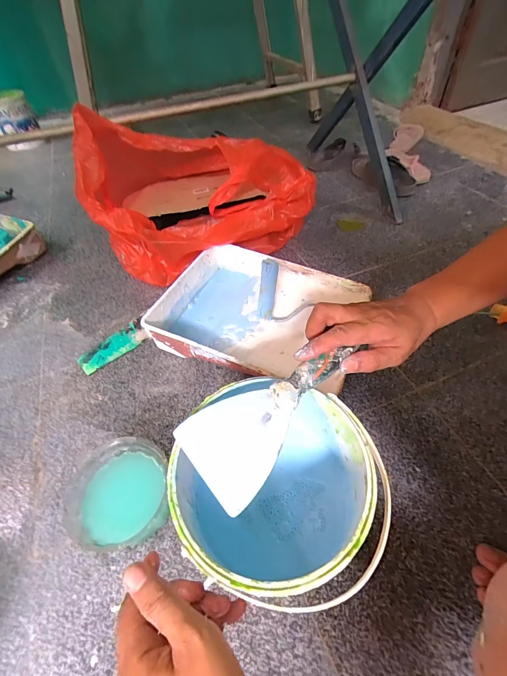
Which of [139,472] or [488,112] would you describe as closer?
[139,472]

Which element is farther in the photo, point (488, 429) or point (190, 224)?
point (190, 224)

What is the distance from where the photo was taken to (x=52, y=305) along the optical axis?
2.343 feet

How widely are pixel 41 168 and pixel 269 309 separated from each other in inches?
47.20

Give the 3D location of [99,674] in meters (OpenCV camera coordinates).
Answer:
(-0.164, 0.359, 0.334)

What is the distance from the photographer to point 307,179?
709 mm

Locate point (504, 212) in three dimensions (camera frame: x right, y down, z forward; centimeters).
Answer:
(67.5, -33.7, 84.2)

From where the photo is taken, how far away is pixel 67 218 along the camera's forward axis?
959mm

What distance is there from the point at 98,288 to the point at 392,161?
930 millimetres

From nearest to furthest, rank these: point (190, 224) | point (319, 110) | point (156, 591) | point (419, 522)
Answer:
1. point (156, 591)
2. point (419, 522)
3. point (190, 224)
4. point (319, 110)

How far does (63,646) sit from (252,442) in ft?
1.09

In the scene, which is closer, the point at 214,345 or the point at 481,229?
the point at 214,345

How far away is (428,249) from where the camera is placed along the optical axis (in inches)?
30.19

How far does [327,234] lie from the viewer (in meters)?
0.82

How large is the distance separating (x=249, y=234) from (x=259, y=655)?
0.66 meters

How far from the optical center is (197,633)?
194 mm

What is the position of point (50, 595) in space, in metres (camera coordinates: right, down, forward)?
(-0.246, 0.312, 0.379)

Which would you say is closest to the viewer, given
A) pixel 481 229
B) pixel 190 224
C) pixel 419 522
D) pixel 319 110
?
pixel 419 522

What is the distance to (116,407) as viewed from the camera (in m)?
0.54

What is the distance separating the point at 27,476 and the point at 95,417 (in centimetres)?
11.9

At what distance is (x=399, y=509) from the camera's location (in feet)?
1.37

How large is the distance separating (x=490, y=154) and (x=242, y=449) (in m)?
1.29

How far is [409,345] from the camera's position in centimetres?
31.5
